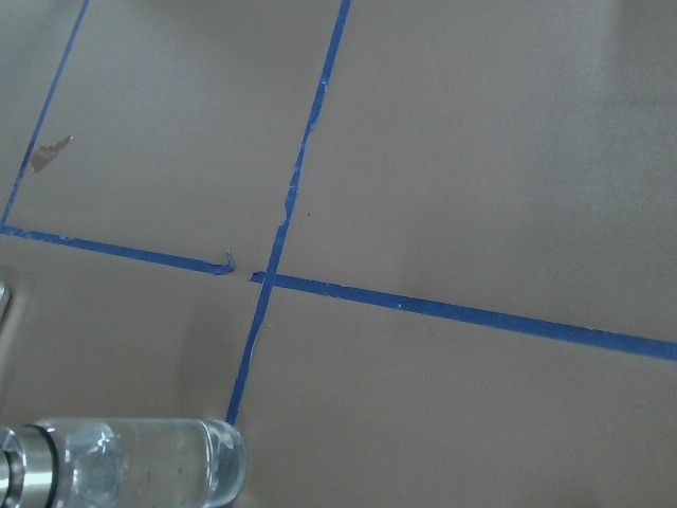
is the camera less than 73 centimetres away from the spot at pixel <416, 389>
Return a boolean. true
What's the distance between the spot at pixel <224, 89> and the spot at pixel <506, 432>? 390 millimetres
